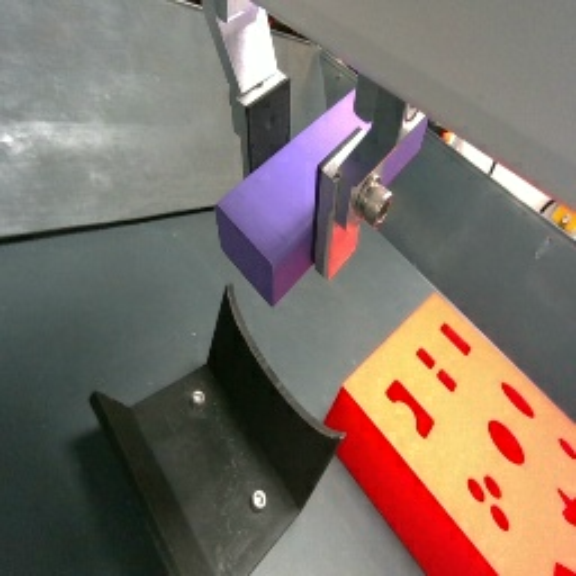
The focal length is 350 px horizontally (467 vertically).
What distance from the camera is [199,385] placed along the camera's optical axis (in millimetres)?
289

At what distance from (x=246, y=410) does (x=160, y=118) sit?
0.29 m

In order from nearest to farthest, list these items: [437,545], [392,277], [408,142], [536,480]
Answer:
[408,142] → [437,545] → [536,480] → [392,277]

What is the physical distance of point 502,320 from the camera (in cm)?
52.4

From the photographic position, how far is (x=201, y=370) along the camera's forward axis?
0.981 ft

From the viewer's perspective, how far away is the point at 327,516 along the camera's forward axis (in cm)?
26.8

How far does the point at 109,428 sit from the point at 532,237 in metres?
0.56

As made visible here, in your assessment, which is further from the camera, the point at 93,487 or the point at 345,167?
the point at 93,487

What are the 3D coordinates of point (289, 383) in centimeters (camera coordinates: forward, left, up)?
(33.6, -0.7, -6.9)

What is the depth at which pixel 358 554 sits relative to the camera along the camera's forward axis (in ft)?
0.85

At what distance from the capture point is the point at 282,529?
24.3 centimetres

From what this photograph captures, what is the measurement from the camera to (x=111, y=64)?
1.259 ft

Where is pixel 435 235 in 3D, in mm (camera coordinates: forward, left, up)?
(576, -253, 65)

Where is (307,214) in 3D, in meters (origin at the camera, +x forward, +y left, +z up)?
(0.128, -0.009, 0.020)

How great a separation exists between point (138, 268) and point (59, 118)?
0.14 metres

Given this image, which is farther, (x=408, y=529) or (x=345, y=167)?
(x=408, y=529)

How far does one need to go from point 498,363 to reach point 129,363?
39.1 cm

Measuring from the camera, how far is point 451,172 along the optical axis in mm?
559

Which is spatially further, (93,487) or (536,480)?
(536,480)

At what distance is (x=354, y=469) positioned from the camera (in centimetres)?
29.5

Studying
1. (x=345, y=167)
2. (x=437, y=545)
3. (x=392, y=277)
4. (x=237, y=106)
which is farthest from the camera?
(x=392, y=277)

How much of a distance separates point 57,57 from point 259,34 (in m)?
0.33

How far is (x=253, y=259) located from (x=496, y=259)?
1.713ft
